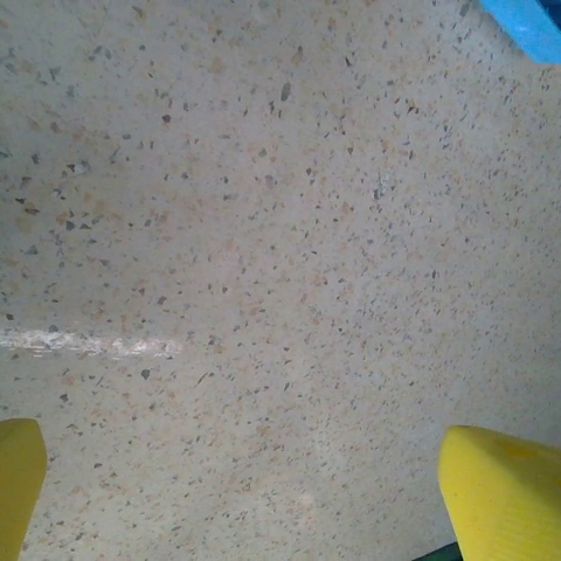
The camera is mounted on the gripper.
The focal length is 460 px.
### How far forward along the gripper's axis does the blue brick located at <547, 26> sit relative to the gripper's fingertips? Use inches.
4.9 inches

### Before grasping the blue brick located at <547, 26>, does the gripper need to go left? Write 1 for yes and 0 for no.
0

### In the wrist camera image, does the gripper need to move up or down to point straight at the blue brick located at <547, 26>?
up

